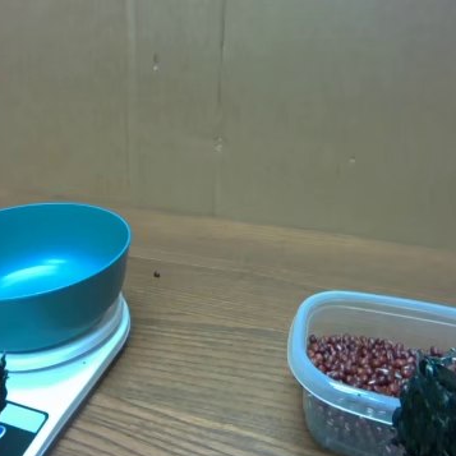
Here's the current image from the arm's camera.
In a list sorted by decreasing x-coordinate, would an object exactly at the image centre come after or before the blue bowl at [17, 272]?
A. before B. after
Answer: A.
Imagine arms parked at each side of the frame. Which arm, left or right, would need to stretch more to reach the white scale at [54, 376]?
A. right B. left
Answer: A.
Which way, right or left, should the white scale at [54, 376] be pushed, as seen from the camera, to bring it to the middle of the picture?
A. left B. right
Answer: B.
